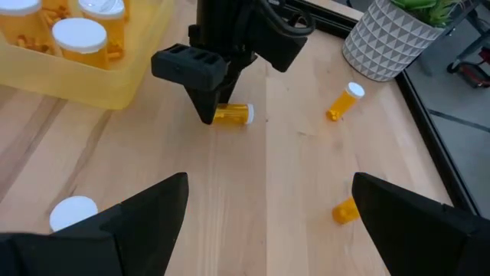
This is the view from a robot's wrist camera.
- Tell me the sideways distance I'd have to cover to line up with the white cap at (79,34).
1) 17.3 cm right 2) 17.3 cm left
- 2) 17.3 cm left
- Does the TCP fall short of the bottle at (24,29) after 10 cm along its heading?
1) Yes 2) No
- 1) Yes
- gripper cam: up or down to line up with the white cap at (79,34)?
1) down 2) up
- 2) up
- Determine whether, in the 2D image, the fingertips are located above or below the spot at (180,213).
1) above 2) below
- 1) above
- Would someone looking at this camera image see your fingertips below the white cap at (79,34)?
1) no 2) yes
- 2) yes
